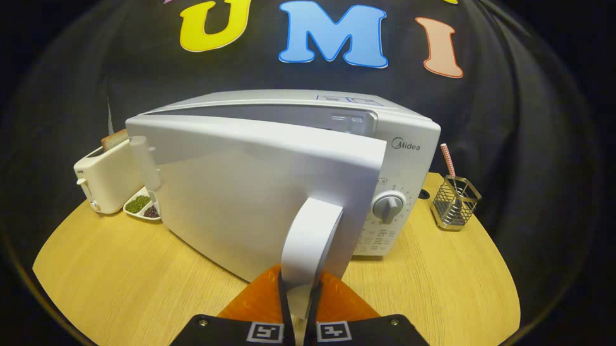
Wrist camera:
> Please tell me the depth of the door handle @ x=312, y=240 as seen from the camera. (in cm) Round it. Just the number.
10
> Please tell me the depth of point x=255, y=111 as seen from the camera. (in cm) Round it. Just the number.
20
> Please tell me the depth of point x=443, y=280 as seen from the camera. (in cm) Round it. Just the number.
24
> Please tell me the depth of point x=418, y=134 as seen from the camera. (in cm) Round it. Just the number.
18
> Please tell me the depth of point x=279, y=62 as seen from the camera. (in cm) Round it. Just the number.
57
